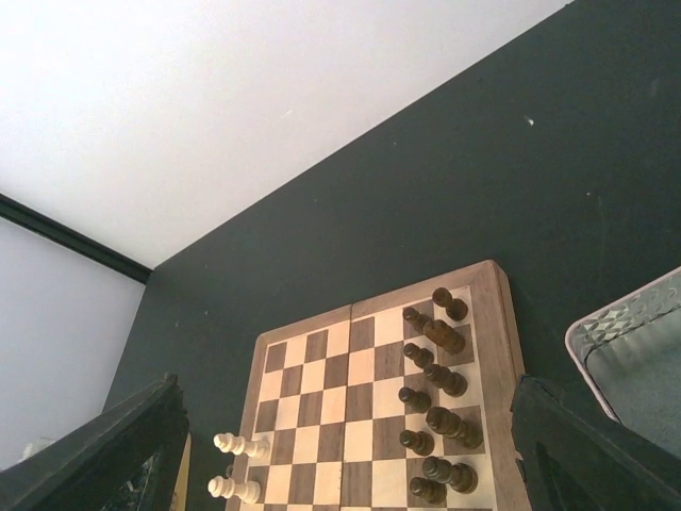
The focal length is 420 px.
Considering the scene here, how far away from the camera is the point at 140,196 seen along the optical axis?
2.542ft

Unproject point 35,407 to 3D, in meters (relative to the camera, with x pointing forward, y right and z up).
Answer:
(0.729, -0.532, -0.266)

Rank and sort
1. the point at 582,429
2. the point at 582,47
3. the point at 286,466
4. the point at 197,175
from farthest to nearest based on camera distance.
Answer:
the point at 197,175 > the point at 582,47 > the point at 286,466 > the point at 582,429

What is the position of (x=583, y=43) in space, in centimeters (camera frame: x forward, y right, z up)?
(41.5, 24.9, 21.5)

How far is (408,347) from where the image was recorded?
1.021ft

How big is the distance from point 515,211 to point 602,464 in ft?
1.102

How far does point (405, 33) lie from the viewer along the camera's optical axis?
517 mm

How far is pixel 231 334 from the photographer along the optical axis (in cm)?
57.7

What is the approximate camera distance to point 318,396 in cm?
38.1

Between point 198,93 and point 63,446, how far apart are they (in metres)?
0.617

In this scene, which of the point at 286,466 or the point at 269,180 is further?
the point at 269,180

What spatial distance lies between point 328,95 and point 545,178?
339 millimetres

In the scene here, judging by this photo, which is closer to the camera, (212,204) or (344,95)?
(344,95)

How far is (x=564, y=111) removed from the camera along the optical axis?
1.269 ft

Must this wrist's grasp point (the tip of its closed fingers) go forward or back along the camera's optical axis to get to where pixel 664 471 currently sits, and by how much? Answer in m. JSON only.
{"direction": "back", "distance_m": 0.041}

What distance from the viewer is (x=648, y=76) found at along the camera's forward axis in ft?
1.139

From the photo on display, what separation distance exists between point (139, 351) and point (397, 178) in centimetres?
56.9

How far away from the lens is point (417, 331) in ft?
1.120

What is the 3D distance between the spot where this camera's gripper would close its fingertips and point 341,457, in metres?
0.270

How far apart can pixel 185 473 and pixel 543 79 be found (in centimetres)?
59.5

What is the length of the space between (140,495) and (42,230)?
3.037 ft

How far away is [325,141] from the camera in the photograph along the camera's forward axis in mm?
656

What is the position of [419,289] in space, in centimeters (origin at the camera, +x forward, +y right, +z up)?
(36.5, 7.3, -2.8)

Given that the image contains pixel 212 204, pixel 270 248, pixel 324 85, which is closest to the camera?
pixel 324 85

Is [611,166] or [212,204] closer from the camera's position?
[611,166]

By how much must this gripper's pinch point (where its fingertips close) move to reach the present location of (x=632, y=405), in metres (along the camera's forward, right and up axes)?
(0.149, 0.174, -0.055)

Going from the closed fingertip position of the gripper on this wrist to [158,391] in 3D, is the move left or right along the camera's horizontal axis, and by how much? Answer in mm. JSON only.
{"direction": "left", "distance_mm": 38}
